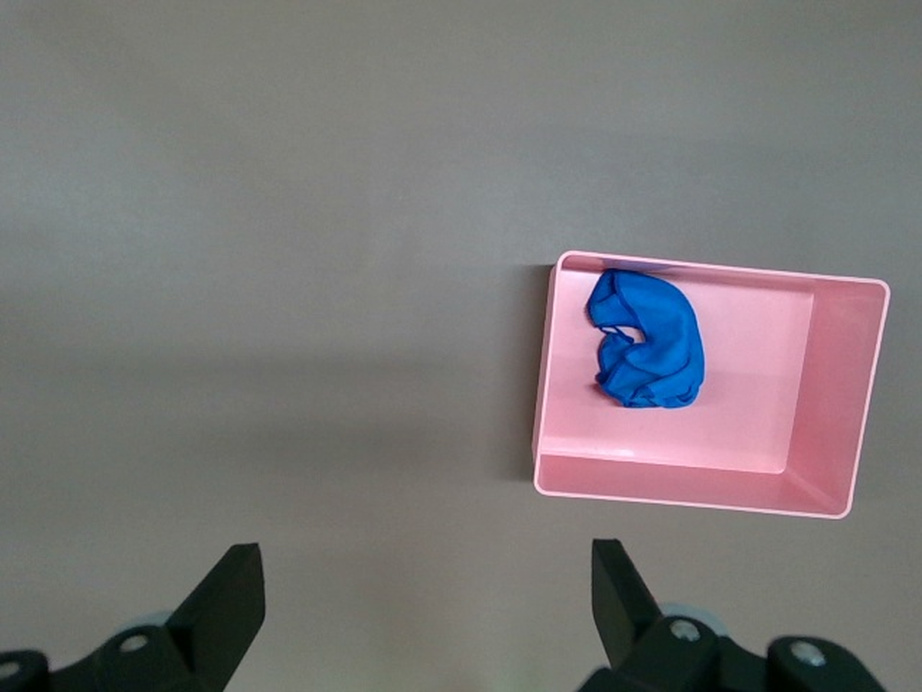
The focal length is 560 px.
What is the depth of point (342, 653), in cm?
70.1
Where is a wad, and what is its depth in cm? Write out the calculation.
Position in the image: (646, 340)
Opposite edges: (601, 345), (698, 330)
Size in pixels = sqrt((698 - 601)^2 + (345 - 330)^2) = 98 px
Real size ≈ 10.4 cm
Distance from the camera = focal length * real size / size in pixels = 560 * 10.4 / 98 = 59.4 cm
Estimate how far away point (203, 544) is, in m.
0.683
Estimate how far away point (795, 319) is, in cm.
63.8
